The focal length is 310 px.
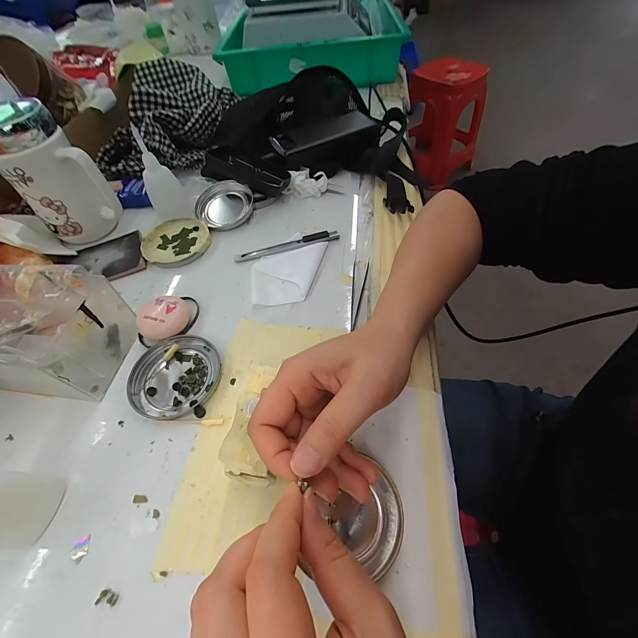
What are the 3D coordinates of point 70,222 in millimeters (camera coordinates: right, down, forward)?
(-294, -115, 366)

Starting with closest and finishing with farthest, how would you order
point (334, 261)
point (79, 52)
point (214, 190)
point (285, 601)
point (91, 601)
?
point (285, 601) → point (91, 601) → point (334, 261) → point (214, 190) → point (79, 52)

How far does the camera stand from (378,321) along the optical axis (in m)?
0.217

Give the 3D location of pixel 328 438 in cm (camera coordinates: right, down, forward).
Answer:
(0.5, 6.1, 16.0)

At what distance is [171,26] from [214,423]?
1166 millimetres

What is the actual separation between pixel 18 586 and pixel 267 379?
8.20 inches

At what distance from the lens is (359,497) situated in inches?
6.78

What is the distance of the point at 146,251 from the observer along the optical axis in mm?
373

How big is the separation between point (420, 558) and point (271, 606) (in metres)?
0.138

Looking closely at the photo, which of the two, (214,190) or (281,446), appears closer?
(281,446)

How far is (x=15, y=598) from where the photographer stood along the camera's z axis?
0.202 metres

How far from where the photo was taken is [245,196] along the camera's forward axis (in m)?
0.422

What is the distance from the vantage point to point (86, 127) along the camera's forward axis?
1.503 ft

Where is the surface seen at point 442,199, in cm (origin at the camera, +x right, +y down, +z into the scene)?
(12.6, -12.2, 31.5)

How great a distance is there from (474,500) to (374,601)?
32.5 centimetres

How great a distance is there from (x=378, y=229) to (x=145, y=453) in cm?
32.9

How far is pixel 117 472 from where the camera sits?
9.44 inches

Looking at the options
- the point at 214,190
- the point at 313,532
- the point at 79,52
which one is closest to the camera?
the point at 313,532

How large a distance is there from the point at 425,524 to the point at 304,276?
243mm

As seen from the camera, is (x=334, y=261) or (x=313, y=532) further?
(x=334, y=261)

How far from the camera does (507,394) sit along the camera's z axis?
435mm

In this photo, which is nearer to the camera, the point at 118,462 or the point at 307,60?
the point at 118,462

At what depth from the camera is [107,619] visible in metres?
0.191
